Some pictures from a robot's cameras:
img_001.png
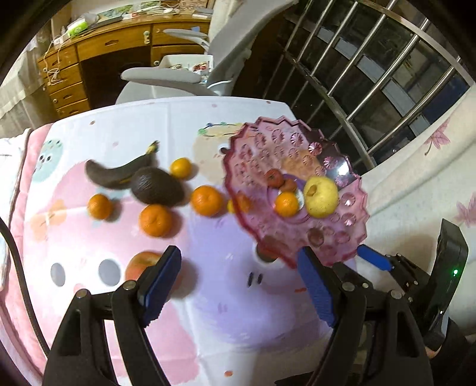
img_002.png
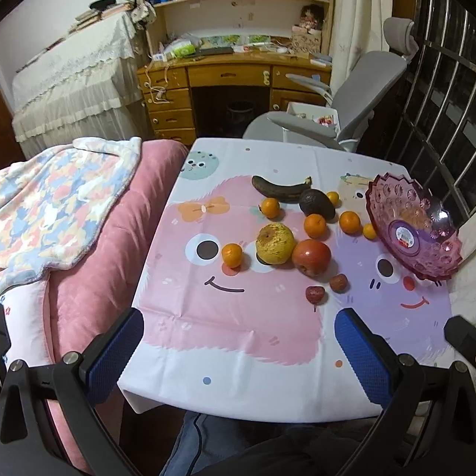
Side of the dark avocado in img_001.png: left.
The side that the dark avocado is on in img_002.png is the right.
